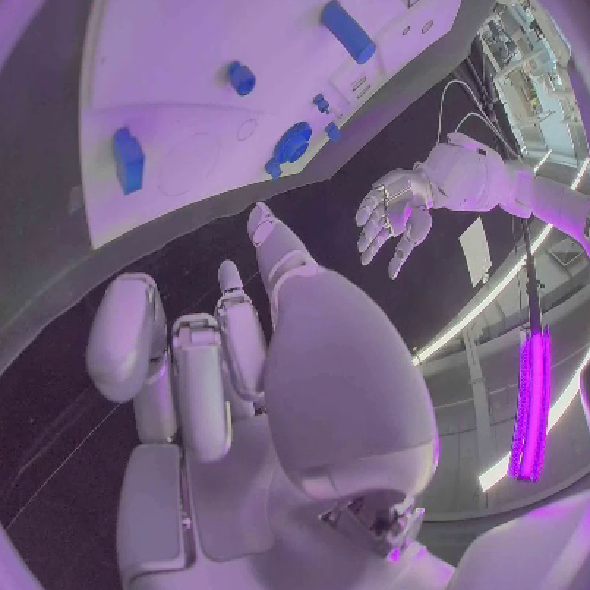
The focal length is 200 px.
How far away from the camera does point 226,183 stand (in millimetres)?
228

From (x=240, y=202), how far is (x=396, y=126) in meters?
0.734

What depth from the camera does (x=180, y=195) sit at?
0.170m

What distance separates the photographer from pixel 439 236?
3.214 feet

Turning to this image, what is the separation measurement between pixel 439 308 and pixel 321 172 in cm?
104.4

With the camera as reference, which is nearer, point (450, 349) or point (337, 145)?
point (337, 145)

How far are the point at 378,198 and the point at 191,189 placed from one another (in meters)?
0.270

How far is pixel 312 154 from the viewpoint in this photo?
37.3cm

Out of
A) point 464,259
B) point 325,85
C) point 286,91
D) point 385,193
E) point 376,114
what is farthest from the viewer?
point 464,259

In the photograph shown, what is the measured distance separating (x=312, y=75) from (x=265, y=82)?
0.230 ft

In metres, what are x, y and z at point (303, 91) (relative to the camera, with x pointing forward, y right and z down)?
(0.164, 0.011, -0.169)

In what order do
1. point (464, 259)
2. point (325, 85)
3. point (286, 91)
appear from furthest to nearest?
point (464, 259) > point (325, 85) > point (286, 91)

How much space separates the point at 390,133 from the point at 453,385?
3127 millimetres

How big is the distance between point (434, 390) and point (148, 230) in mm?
3427

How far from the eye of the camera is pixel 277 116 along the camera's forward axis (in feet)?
0.585

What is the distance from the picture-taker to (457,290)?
3.388ft

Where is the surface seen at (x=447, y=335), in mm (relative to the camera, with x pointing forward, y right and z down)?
(1965, 1841, 393)

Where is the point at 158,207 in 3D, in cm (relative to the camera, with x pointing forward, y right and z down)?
(15.5, -13.0, -6.8)

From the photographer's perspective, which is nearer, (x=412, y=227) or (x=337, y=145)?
(x=412, y=227)

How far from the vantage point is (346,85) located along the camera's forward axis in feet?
0.618

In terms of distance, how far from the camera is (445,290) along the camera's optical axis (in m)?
1.044

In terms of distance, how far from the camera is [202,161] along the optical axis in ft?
0.509
